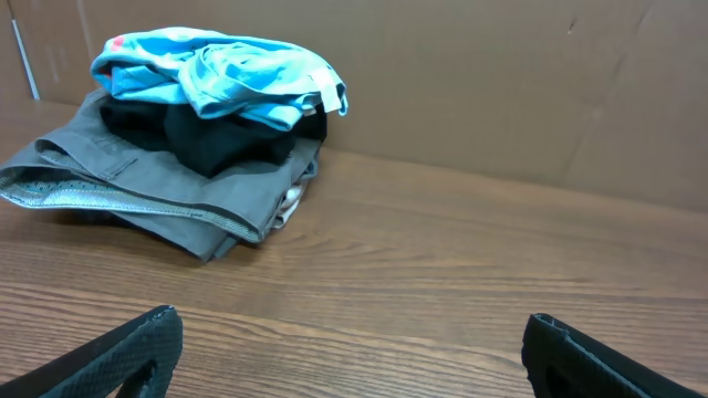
how far the black cloth near column 210, row 143 from gripper fingers
Answer: 278 mm.
how far ahead along the gripper direction is the blue cloth near column 259, row 77
Answer: 286 mm.
Should the hand be moved left or right to match up with the small white tag near column 321, row 76?
Answer: Left.
Where does the blue cloth near column 259, row 77 sit laterally compared with the fingertips?
Answer: 91 mm left.
How much reach is still needed along the approach axis to get level with the small white tag near column 321, row 76?
Answer: 328 mm.
